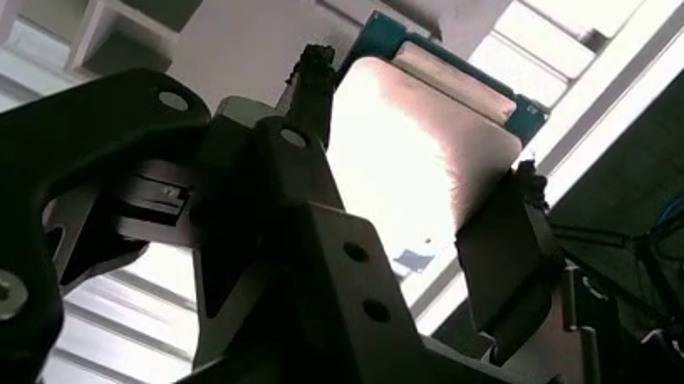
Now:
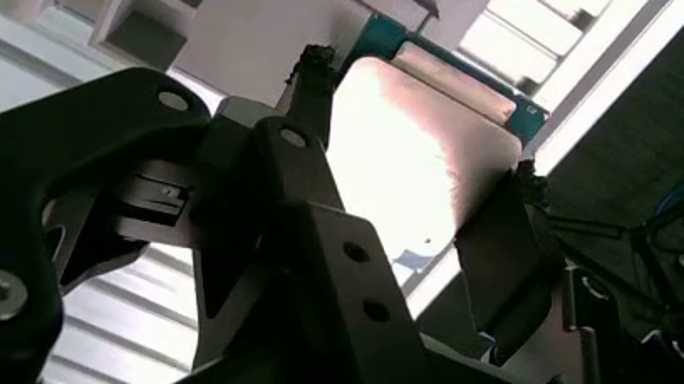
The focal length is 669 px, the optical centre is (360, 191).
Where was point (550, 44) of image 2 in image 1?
[561, 66]
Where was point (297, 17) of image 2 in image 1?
[289, 37]
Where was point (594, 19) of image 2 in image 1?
[607, 40]
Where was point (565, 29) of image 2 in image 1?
[577, 50]
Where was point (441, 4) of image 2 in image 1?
[444, 25]
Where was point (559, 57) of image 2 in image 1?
[570, 80]
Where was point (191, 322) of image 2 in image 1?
[181, 352]
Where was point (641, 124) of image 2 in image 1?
[645, 131]
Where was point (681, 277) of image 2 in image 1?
out of view
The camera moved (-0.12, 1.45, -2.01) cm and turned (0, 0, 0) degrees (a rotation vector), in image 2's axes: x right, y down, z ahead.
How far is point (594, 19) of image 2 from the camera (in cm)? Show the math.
In image 1: (607, 40)
Lens distortion: small
Corrected for the turn = (607, 40) rotated by (0, 0, 0) degrees = (607, 40)
Shift in y = 40 - 19 = 21 px
Pixels from centre = 40 - 191 = -151 px
Depth = (focal length * move down - pixels from centre * move ahead) / shift = (669 * 1.45 - (-151) * (-2.01)) / 21 = (970.05 - 303.51) / 21 = 666.54 / 21 = 31.7 cm
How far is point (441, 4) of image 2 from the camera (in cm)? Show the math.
In image 1: (444, 25)
Lens distortion: small
Corrected for the turn = (444, 25) rotated by (0, 0, 0) degrees = (444, 25)
Shift in y = 25 - 4 = 21 px
Pixels from centre = 25 - 191 = -166 px
Depth = (focal length * move down - pixels from centre * move ahead) / shift = (669 * 1.45 - (-166) * (-2.01)) / 21 = (970.05 - 333.66) / 21 = 636.39 / 21 = 30.3 cm
